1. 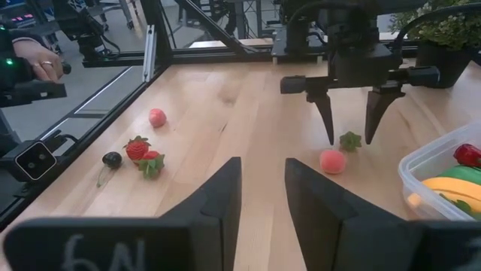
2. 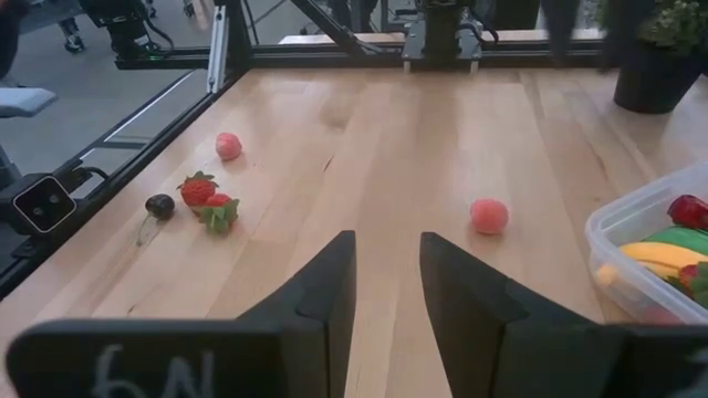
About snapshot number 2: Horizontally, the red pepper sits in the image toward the right.
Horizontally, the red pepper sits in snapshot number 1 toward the right.
